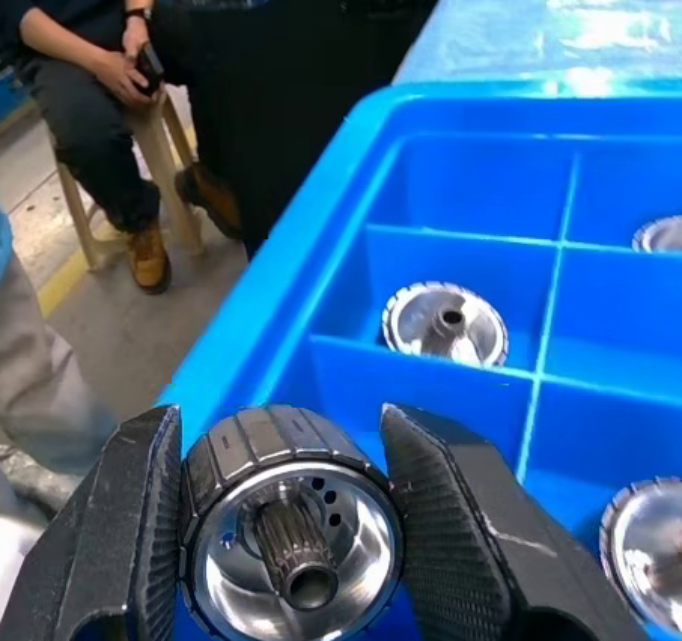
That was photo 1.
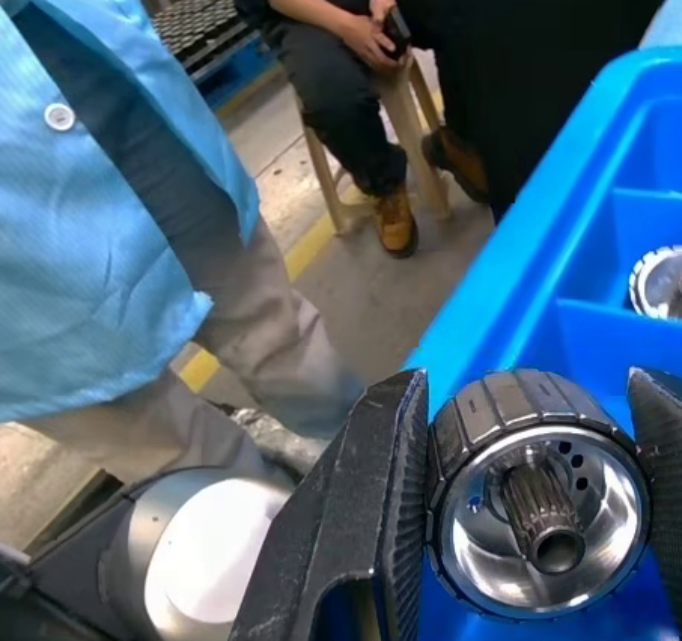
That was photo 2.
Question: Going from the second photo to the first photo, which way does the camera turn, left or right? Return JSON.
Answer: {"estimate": "right"}

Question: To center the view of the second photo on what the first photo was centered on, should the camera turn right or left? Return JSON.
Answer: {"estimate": "right"}

